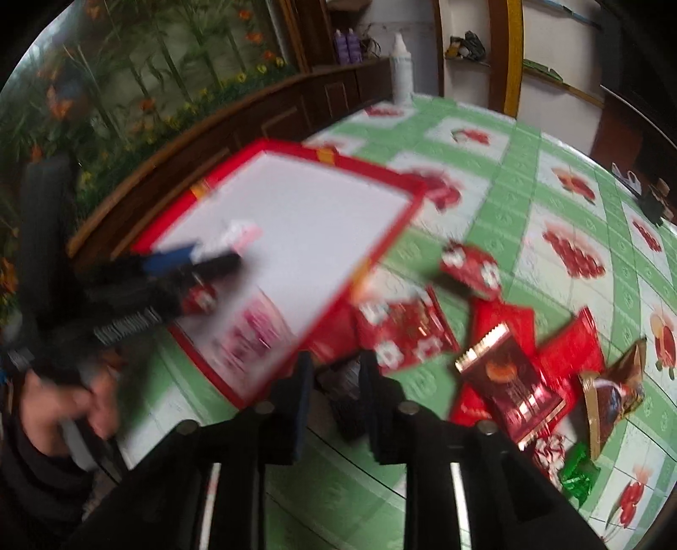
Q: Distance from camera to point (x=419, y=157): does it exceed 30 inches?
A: No
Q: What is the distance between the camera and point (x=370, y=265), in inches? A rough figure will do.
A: Estimated at 8 inches.
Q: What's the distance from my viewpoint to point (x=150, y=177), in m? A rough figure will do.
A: I'd say 0.68 meters.
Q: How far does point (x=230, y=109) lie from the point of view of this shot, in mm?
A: Close to 779 millimeters.
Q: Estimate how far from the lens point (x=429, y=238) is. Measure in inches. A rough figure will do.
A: The camera is 9 inches from point (x=429, y=238).
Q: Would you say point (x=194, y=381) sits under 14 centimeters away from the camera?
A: No
